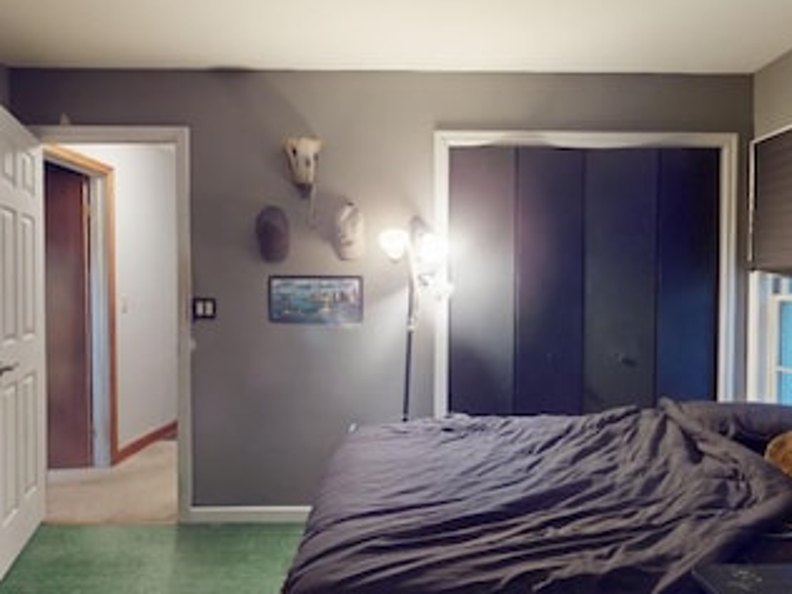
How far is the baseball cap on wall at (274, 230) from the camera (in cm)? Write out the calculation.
Endpoints: (271, 205), (273, 263)
Actual size ≈ 31.2 cm
Apparent size = sqrt((273 - 271)^2 + (263 - 205)^2) = 58 px
Focal length ≈ 690 px
Distance from the camera = focal length * actual size / apparent size = 690 * 31.2 / 58 = 371.2 cm
